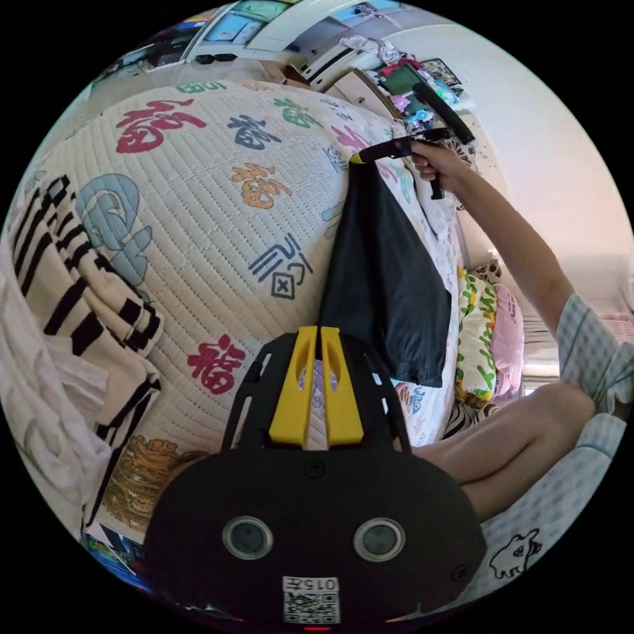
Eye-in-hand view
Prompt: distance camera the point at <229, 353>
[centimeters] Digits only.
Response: 15.7

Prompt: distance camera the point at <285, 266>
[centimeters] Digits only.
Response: 19.2

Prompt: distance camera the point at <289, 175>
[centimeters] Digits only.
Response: 19.4

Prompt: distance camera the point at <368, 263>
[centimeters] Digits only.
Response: 28.1

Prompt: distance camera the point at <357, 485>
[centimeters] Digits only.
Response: 4.0

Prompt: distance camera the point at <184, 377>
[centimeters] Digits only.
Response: 13.1

